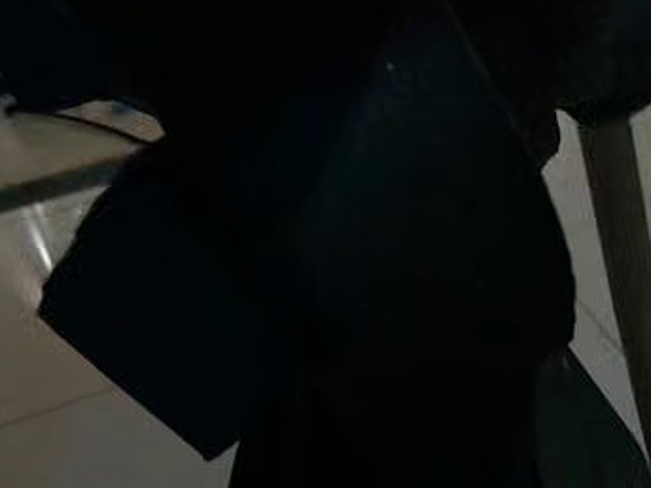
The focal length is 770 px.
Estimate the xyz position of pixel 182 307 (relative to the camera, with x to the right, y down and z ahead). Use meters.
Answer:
(-0.013, 0.005, 0.070)

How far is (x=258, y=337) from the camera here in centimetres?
7.1

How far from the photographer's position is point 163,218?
68 millimetres

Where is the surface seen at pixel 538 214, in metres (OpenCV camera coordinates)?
(0.018, -0.003, 0.063)

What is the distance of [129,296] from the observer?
71 millimetres

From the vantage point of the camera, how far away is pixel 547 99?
0.238 ft

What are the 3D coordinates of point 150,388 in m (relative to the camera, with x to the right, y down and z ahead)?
(-0.016, 0.013, 0.074)

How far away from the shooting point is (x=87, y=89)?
0.071 m

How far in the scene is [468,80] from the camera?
0.060 metres

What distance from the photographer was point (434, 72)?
0.060m

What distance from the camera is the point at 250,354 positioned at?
72mm

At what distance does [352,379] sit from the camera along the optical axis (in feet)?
0.213
